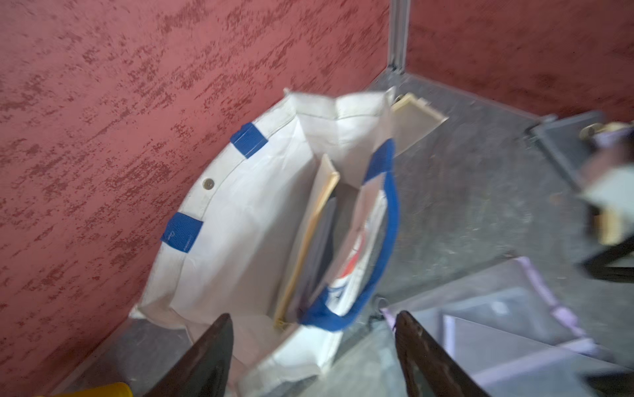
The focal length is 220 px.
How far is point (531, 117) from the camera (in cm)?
45.5
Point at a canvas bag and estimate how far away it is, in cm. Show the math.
Position in the image: (228, 239)
Edge pixels: (203, 171), (378, 279)
Size in pixels = sqrt((378 - 203)^2 + (279 - 171)^2) = 206 px
Real size ≈ 27.7 cm
Depth = focal length * real size / size in pixels = 220 * 27.7 / 206 = 29.6 cm
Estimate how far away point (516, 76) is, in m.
0.480
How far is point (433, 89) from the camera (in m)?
0.553
